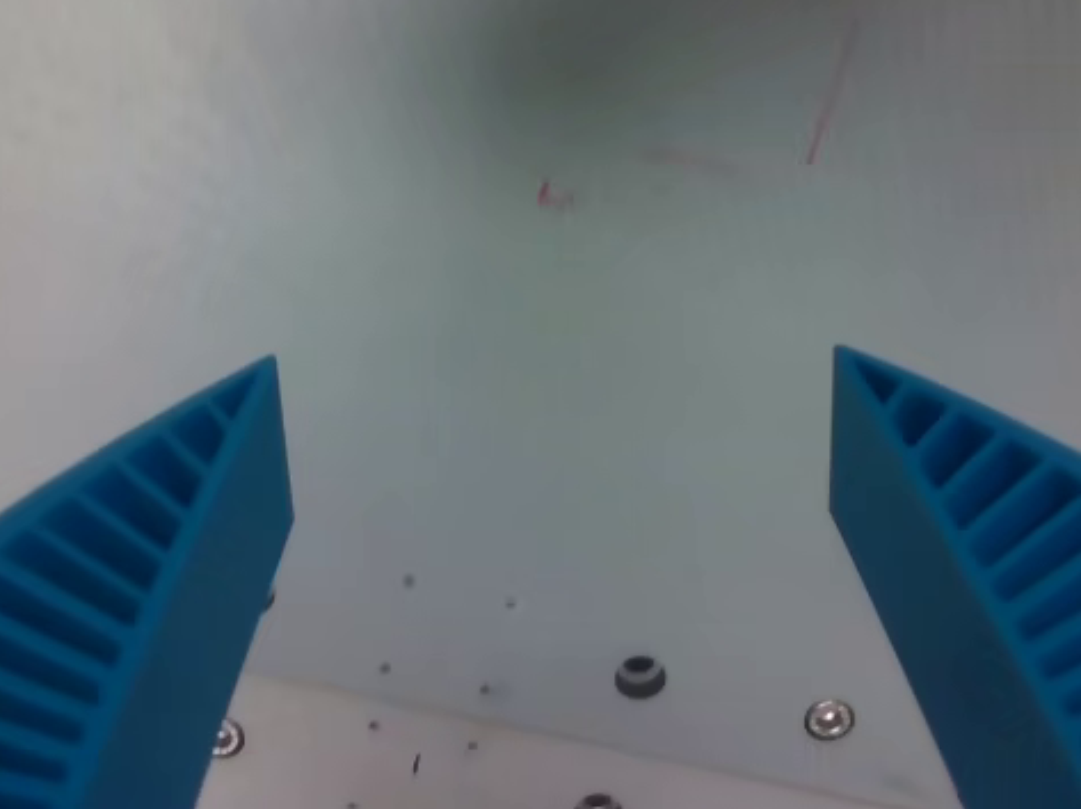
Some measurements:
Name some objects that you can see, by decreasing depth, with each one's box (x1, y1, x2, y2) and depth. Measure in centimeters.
- metal screw: [804, 699, 855, 740]; 49.8 cm
- metal screw: [213, 718, 245, 759]; 49.7 cm

